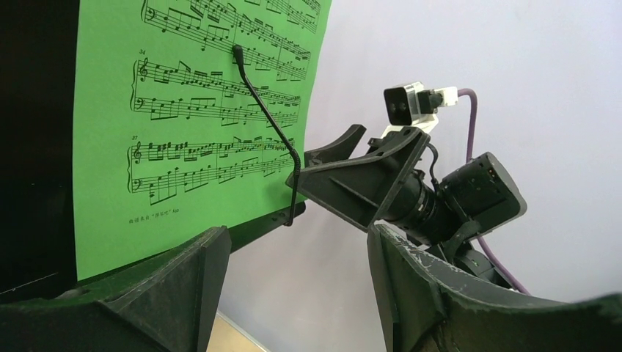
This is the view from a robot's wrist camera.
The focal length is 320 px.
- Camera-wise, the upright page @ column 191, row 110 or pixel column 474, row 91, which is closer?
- The upright page @ column 191, row 110, it seems.
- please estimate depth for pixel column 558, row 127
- Somewhere near 45.2 cm.
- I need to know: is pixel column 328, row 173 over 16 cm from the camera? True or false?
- true
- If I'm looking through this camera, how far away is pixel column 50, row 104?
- About 11.6 cm.
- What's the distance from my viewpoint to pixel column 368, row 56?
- Close to 51.6 cm.
